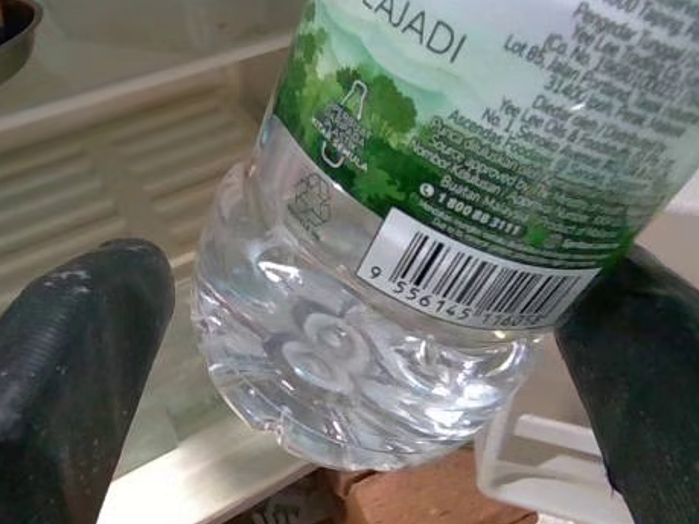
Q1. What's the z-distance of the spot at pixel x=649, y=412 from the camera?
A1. roughly 7.5cm

